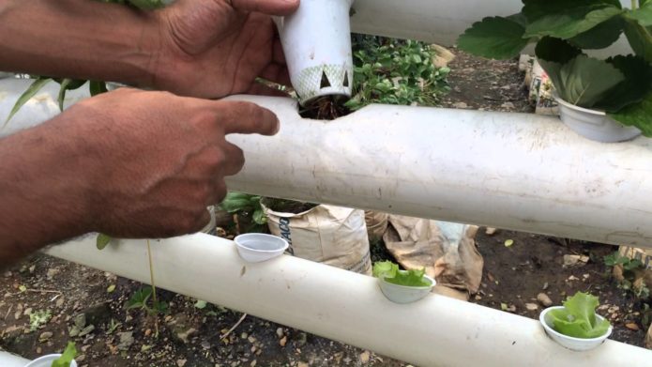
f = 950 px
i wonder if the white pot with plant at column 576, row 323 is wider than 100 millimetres no
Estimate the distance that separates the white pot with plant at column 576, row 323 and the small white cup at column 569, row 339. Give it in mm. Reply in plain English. They're about 17 millimetres apart.
